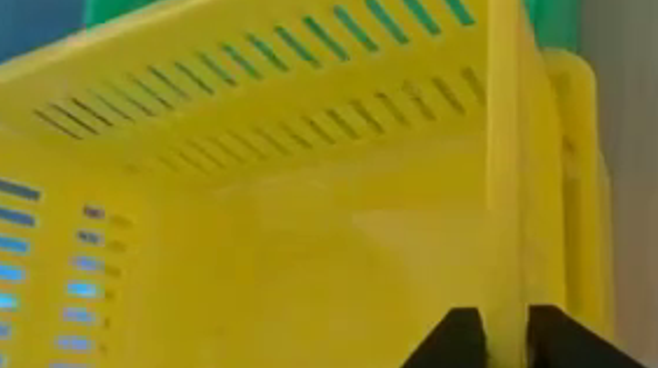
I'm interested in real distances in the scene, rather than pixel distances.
**Question:** Distance, the point at (269,78) to the point at (654,22)? Answer in a sentence.
**Answer:** I'd say 11.1 cm.

**Question:** In the actual world, the point at (152,208) is how far from the point at (276,278)? Tell me briefly.
**Answer:** Somewhere around 4.5 cm.

**Question:** For the log: distance between the point at (103,352) and the point at (199,296)? Tell me briefly.
**Answer:** ~2.9 cm

**Question:** Does the gap between the lens and the point at (269,78) exceed 40 cm?
**Answer:** No

**Question:** What distance separates the point at (276,278) from the camera? Tell me briefly.
**Answer:** Estimated at 20.2 cm.

**Question:** The point at (152,208) or the point at (633,315): which one is nearer the camera? Tell me briefly.
**Answer:** the point at (633,315)

**Question:** Estimate how far from the lens the point at (654,22) is. Tell me briefly.
**Answer:** Approximately 20.2 cm.

